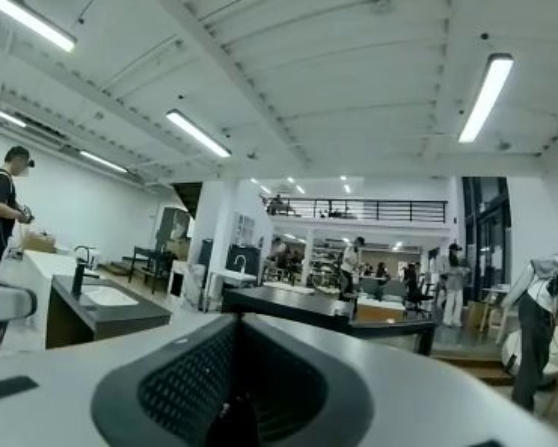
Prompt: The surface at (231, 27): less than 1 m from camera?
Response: No.

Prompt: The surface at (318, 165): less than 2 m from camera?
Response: No.

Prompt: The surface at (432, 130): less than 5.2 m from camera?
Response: Yes.

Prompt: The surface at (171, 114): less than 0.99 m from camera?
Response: No.

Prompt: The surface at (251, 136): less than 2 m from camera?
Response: No.

